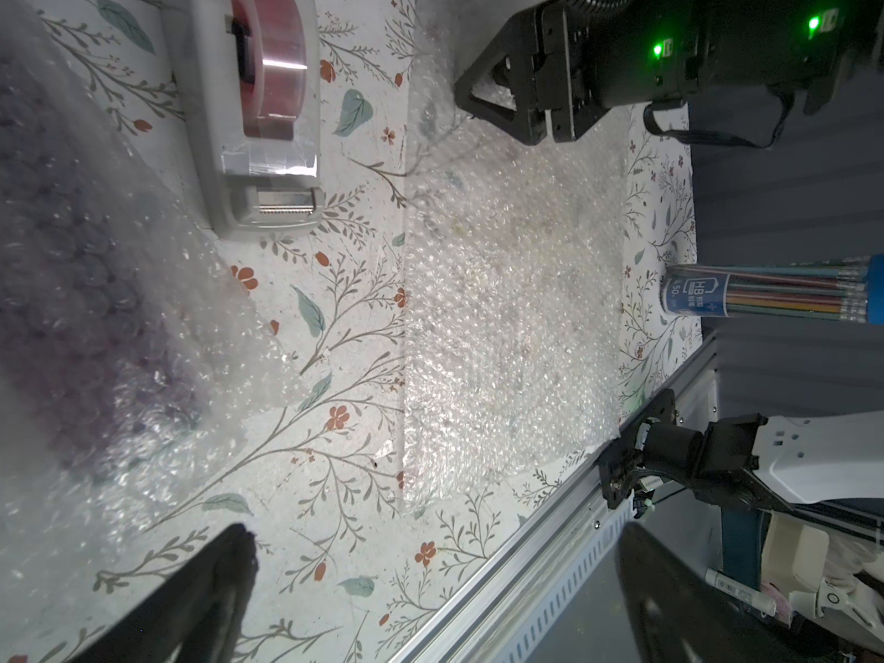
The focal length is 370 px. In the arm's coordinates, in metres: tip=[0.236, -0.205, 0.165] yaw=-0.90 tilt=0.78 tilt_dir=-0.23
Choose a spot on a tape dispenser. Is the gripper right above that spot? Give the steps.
Tape dispenser: pixel (262, 113)
Spot straight below the gripper: (272, 420)
Gap right in the picture ≈ -0.016 m
Gap up in the picture ≈ 0.138 m
Picture right, in the arm's axes = (cos(yaw), sin(yaw)) = (cos(-0.90), sin(-0.90)) = (0.622, -0.783)
Picture up, in the arm's axes = (-sin(yaw), cos(yaw)) = (0.783, 0.622)
Move = gap right × picture right + gap up × picture up = -0.016 × (0.622, -0.783) + 0.138 × (0.783, 0.622) = (0.098, 0.098) m
Goal = tip + move = (0.236, -0.205) + (0.098, 0.098) = (0.334, -0.107) m
Length of the move = √(0.098² + 0.098²) = 0.139 m
Lined up (within 0.02 m)? 0.139 ≥ 0.02, so no
